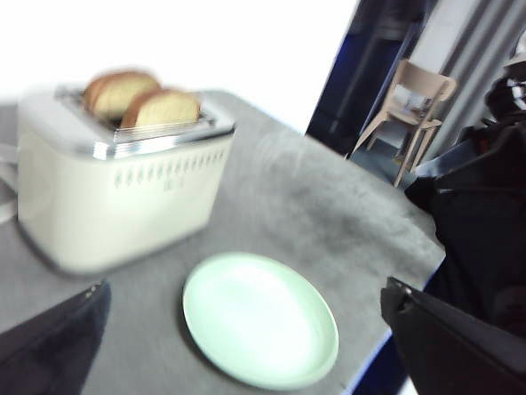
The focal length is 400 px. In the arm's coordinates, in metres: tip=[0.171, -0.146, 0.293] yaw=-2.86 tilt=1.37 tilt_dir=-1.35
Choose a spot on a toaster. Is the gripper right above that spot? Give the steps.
Toaster: pixel (108, 192)
Where the gripper would land: below the picture
Gap right in the picture ≈ -0.107 m
Gap up in the picture ≈ 0.272 m
Picture right, in the arm's axes = (cos(yaw), sin(yaw)) = (cos(-2.86), sin(-2.86)) = (-0.961, -0.278)
Picture up, in the arm's axes = (-sin(yaw), cos(yaw)) = (0.278, -0.961)
Move = gap right × picture right + gap up × picture up = -0.107 × (-0.961, -0.278) + 0.272 × (0.278, -0.961) = (0.178, -0.232) m
Target = tip + move = (0.171, -0.146) + (0.178, -0.232) = (0.349, -0.378) m
Length of the move = √(0.178² + (-0.232)²) = 0.292 m
Lined up (within 0.02 m)? 0.292 ≥ 0.02, so no
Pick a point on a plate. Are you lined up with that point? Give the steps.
Plate: pixel (258, 320)
Where the gripper would land: below the picture
Gap right in the picture ≈ 0.094 m
Gap up in the picture ≈ 0.254 m
Picture right, in the arm's axes = (cos(yaw), sin(yaw)) = (cos(-2.86), sin(-2.86)) = (-0.961, -0.278)
Picture up, in the arm's axes = (-sin(yaw), cos(yaw)) = (0.278, -0.961)
Move = gap right × picture right + gap up × picture up = 0.094 × (-0.961, -0.278) + 0.254 × (0.278, -0.961) = (-0.020, -0.270) m
Target = tip + move = (0.171, -0.146) + (-0.020, -0.270) = (0.151, -0.416) m
Length of the move = √((-0.020)² + (-0.270)²) = 0.271 m
Lined up (within 0.02 m)? 0.271 ≥ 0.02, so no
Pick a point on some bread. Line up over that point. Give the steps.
Bread: pixel (159, 107)
Where the gripper would land: below the picture
Gap right in the picture ≈ -0.080 m
Gap up in the picture ≈ 0.344 m
Picture right, in the arm's axes = (cos(yaw), sin(yaw)) = (cos(-2.86), sin(-2.86)) = (-0.961, -0.278)
Picture up, in the arm's axes = (-sin(yaw), cos(yaw)) = (0.278, -0.961)
Move = gap right × picture right + gap up × picture up = -0.080 × (-0.961, -0.278) + 0.344 × (0.278, -0.961) = (0.173, -0.308) m
Target = tip + move = (0.171, -0.146) + (0.173, -0.308) = (0.344, -0.454) m
Length of the move = √(0.173² + (-0.308)²) = 0.353 m
Lined up to begin with (within 0.02 m)? 0.353 ≥ 0.02, so no
